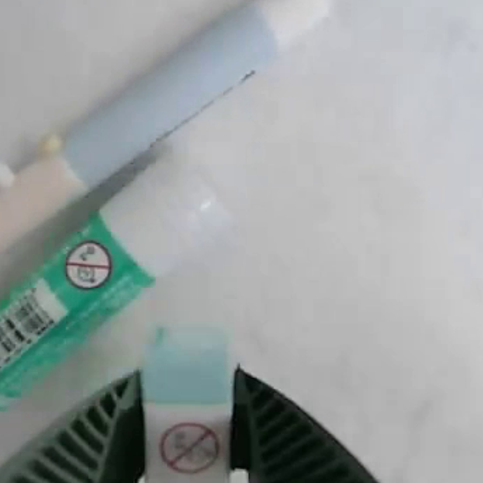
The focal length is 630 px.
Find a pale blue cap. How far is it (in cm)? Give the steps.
Pixel: (187, 372)
Edge pixels: (142, 366), (232, 366)
Apparent size = 232 - 142 = 90 px
Actual size ≈ 1.7 cm
Depth = focal length × actual size / apparent size = 630 × 1.7 / 90 = 11.9 cm
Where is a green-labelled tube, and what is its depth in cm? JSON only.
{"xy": [54, 308], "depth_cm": 13.9}
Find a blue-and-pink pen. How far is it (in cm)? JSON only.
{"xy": [152, 100], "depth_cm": 13.9}
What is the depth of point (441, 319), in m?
0.163
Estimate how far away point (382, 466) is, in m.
0.174
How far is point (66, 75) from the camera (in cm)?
14.1
